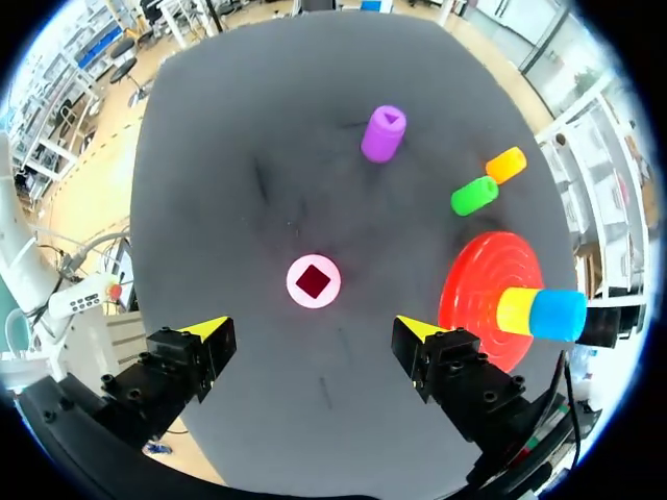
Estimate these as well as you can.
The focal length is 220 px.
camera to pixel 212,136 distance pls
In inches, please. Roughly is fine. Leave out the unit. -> 9
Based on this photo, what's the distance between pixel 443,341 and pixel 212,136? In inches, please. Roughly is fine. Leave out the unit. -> 11
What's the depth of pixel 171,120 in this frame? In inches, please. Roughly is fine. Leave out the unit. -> 9
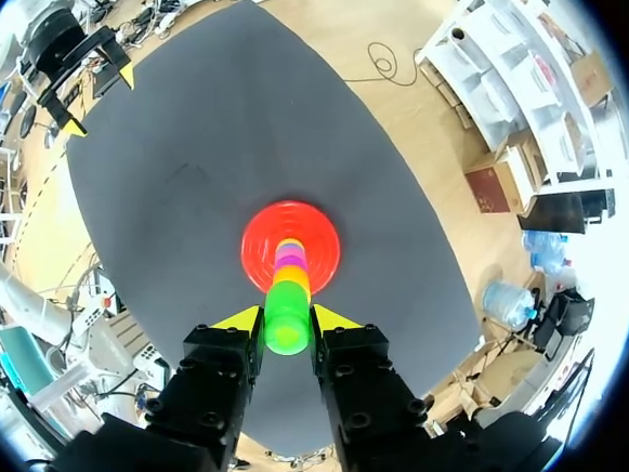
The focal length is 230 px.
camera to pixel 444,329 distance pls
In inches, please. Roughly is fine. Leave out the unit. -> 18
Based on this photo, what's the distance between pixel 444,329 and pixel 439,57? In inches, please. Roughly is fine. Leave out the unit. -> 62
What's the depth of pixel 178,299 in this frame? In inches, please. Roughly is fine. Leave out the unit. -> 16
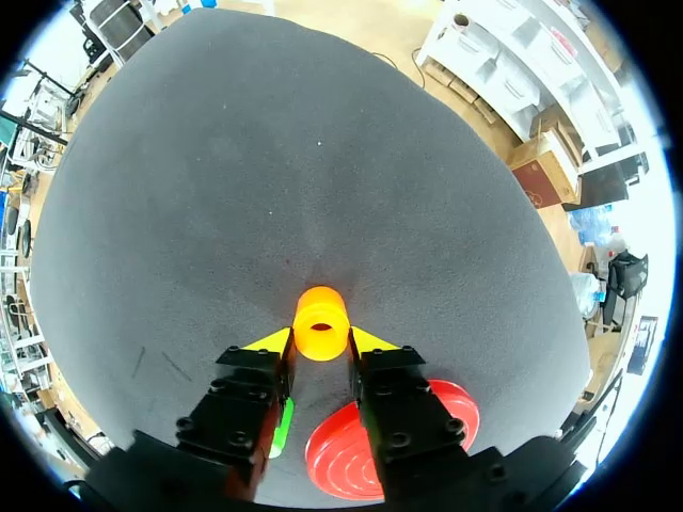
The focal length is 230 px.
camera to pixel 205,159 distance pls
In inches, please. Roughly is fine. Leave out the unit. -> 6
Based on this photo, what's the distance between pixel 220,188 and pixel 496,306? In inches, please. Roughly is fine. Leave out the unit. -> 10
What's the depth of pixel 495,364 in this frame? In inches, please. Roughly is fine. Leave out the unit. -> 6
